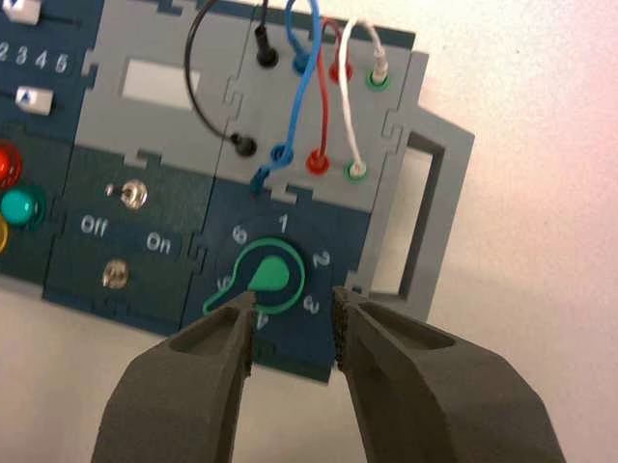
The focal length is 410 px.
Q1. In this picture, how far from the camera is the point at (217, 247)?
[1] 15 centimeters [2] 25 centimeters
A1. 2

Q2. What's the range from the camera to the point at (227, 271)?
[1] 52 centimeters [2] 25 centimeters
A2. 2

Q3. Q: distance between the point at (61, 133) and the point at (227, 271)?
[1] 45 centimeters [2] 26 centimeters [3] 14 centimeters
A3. 3

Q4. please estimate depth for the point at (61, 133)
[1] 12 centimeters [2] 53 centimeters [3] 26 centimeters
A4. 3

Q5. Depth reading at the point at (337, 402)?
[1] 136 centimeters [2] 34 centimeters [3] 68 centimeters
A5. 2

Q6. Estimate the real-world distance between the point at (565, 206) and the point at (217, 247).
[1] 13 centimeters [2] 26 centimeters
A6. 2

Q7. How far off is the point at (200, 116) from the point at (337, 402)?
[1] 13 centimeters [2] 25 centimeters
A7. 2

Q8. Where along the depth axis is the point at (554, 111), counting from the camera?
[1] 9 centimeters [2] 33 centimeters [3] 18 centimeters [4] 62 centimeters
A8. 2

